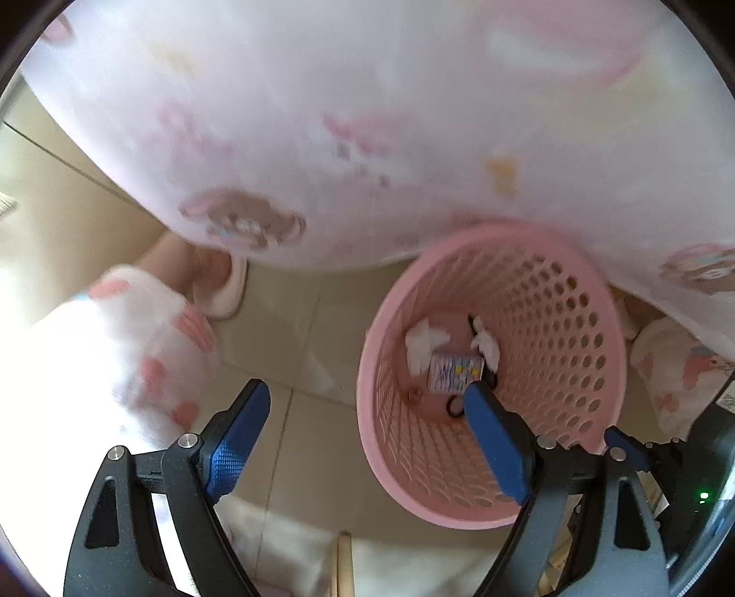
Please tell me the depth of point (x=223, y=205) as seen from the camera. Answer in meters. about 0.141m
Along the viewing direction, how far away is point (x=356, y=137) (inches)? about 3.3in
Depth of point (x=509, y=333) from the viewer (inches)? about 13.8in
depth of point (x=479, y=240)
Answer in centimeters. about 18.6cm
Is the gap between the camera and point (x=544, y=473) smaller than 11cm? yes
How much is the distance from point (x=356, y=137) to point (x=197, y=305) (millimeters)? about 402mm
